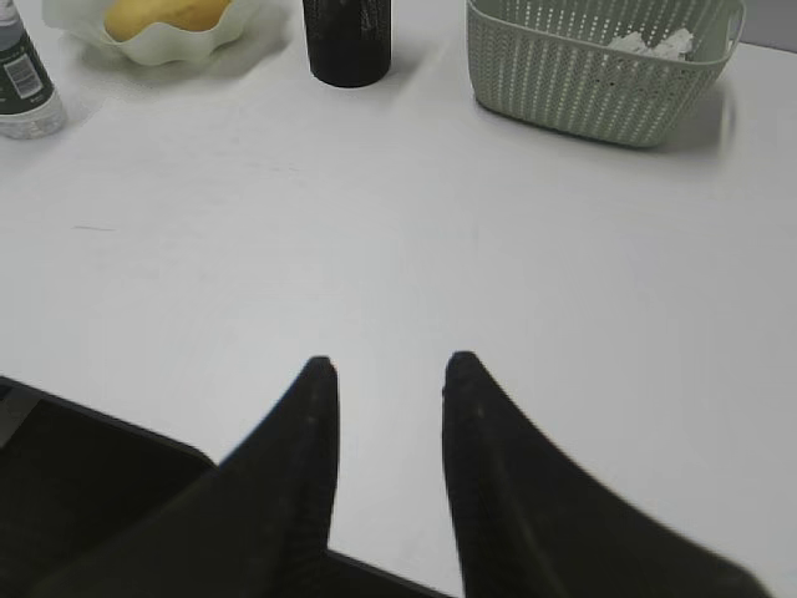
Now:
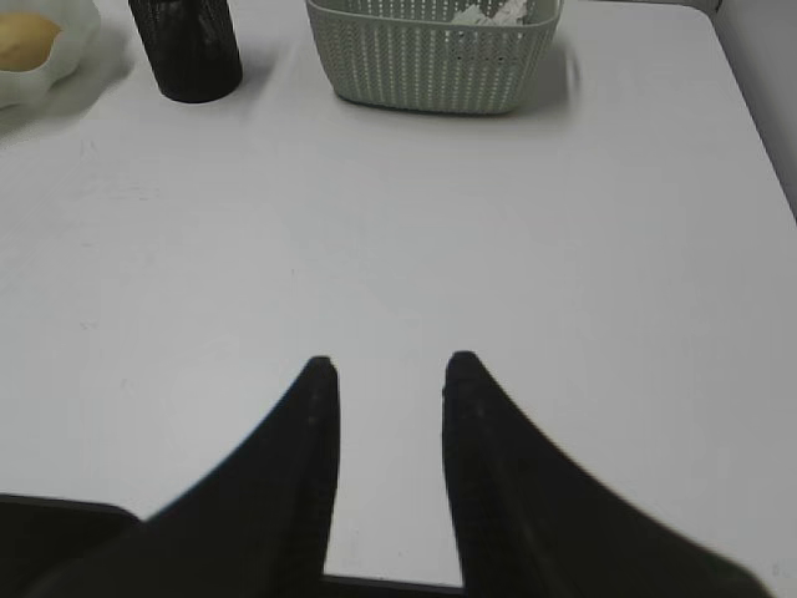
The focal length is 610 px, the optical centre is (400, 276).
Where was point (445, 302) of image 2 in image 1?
[547, 329]
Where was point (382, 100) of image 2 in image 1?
[522, 113]
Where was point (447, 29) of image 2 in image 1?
[606, 53]
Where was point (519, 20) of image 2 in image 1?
[682, 56]
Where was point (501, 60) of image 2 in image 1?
[656, 93]
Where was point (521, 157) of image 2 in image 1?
[656, 197]
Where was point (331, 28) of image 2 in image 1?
[488, 34]
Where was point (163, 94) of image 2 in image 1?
[313, 73]
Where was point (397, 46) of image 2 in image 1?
[550, 63]
